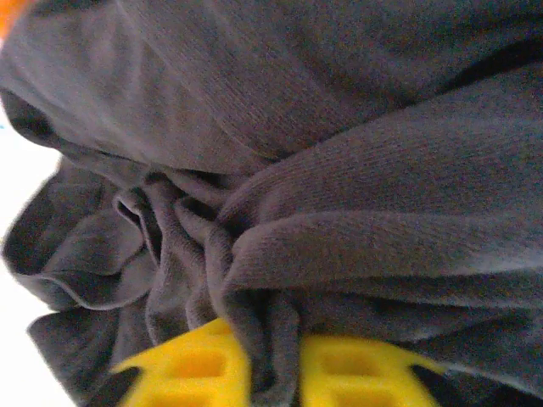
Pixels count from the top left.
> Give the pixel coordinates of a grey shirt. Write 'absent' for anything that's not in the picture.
(340, 170)
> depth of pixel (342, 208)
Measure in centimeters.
6.7 cm
